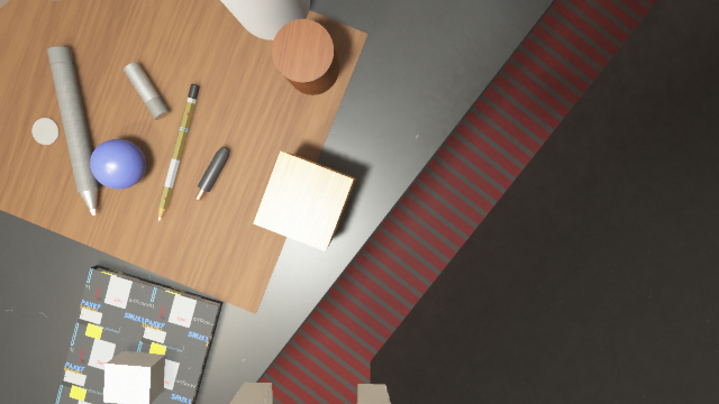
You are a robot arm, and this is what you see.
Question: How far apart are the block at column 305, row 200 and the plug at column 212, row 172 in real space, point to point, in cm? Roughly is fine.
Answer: 10 cm.

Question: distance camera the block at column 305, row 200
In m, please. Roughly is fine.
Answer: 0.37 m.

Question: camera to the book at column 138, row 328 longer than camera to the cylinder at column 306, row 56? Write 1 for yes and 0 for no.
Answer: 1

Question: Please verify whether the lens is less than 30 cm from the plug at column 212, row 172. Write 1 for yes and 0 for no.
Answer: 0

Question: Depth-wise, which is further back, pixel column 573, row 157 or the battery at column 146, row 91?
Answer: Pixel column 573, row 157.

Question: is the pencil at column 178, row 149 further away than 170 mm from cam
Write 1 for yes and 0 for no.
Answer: 1

